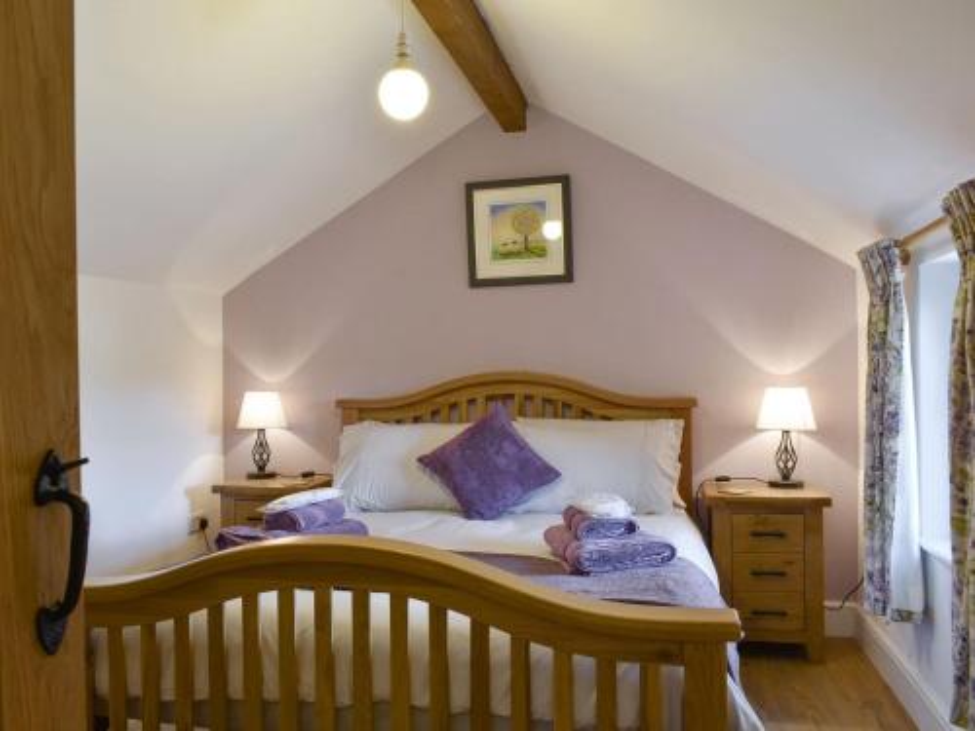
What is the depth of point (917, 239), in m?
2.541
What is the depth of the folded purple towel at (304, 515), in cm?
255.9
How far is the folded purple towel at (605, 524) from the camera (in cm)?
235.9
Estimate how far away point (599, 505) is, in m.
2.539
